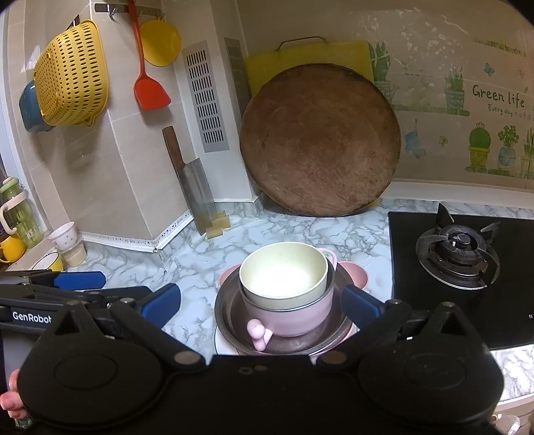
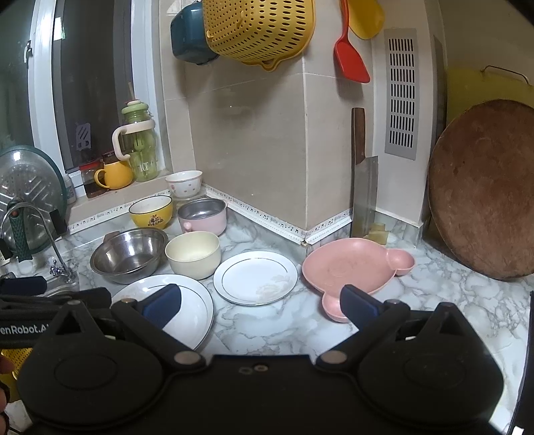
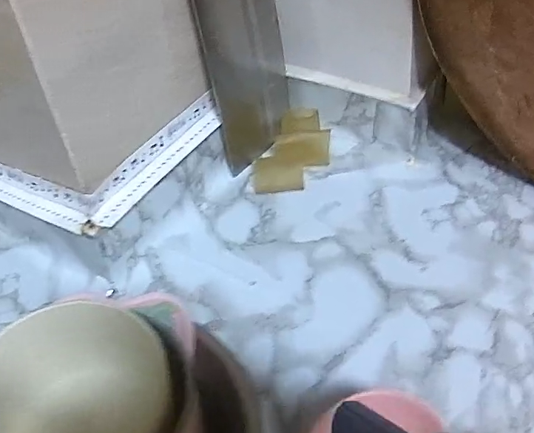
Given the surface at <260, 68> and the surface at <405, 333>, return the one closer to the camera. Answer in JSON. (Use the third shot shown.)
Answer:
{"answer": "surface at <405, 333>"}
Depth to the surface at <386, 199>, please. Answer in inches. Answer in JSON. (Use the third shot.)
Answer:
{"answer_in": 18.2}
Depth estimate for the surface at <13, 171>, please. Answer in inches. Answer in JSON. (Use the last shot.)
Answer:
{"answer_in": 16.4}
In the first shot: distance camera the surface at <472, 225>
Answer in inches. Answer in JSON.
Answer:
{"answer_in": 17.8}
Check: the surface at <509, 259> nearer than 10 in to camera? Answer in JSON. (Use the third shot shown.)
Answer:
{"answer": false}
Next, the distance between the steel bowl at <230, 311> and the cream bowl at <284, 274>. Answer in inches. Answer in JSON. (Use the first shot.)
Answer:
{"answer_in": 3.6}
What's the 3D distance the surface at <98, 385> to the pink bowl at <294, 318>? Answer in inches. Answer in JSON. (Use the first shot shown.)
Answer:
{"answer_in": 9.8}
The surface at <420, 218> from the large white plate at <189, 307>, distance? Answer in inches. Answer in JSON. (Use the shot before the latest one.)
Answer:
{"answer_in": 20.8}
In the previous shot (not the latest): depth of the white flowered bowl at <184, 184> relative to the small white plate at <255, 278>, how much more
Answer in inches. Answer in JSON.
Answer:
{"answer_in": 7.5}
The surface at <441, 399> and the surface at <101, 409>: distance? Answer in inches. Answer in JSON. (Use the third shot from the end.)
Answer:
{"answer_in": 2.8}
